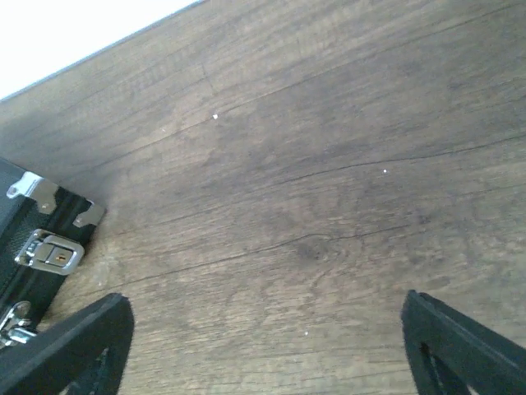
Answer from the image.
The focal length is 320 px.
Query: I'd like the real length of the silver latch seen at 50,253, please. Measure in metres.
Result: 0.042 metres
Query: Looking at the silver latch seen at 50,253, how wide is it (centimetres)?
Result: 2.7 centimetres
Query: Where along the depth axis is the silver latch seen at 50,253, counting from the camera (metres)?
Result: 0.230 metres
